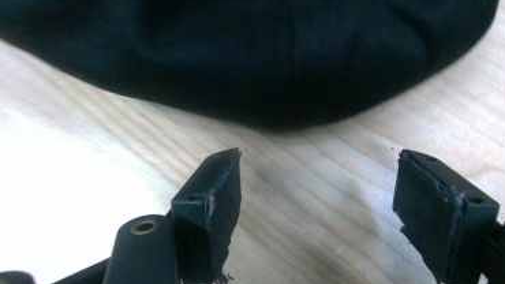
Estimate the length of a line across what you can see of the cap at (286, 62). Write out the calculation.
Actual span ≈ 14.1 cm
Edge pixels: (49, 62), (451, 62)
Span in the image = 451 − 49 = 402 px
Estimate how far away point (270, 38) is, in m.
0.09
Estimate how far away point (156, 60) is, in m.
0.09
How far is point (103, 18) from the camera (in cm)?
8.4
